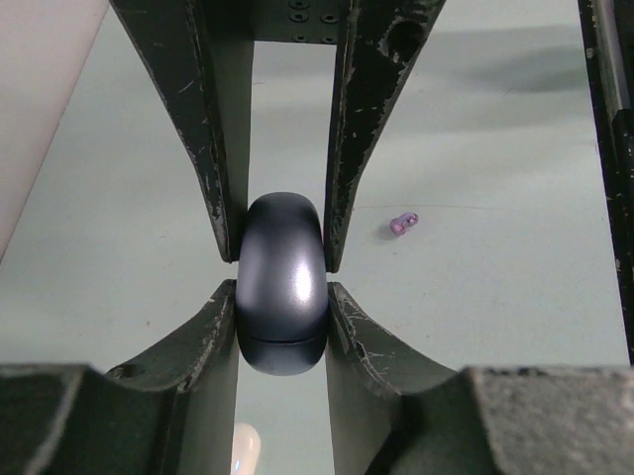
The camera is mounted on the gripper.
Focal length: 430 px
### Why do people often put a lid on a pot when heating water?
A lid keeps heat in, so the water boils sooner.

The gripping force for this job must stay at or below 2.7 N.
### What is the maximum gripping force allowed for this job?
The maximum gripping force allowed is 2.7 N.

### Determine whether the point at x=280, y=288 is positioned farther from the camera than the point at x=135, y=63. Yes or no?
no

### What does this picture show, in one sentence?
A close view of dark gripper parts around a glossy, dark rounded object, above a pale surface with a small purple item on it.

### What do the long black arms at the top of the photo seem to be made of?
Black-coated metal or hard plastic

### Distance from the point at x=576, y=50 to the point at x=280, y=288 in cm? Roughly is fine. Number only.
53

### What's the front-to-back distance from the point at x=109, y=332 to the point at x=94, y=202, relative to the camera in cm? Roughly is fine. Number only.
8

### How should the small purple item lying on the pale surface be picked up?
Pinch it gently across its narrow side, as it is small and could slip away.

